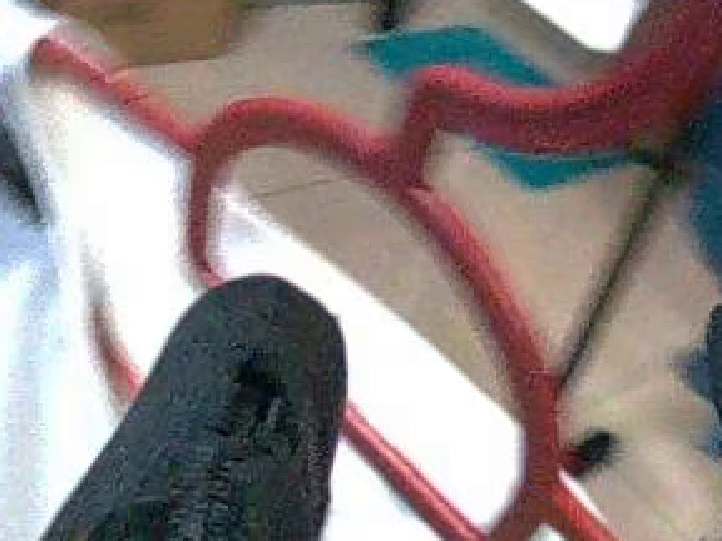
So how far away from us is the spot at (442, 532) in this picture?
21.6 cm

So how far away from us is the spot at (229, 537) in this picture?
6.3 cm

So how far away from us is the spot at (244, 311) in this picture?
8.7 cm

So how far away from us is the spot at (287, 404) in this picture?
7.6 cm

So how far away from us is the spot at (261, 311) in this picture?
8.7 cm

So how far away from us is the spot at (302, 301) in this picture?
9.3 cm

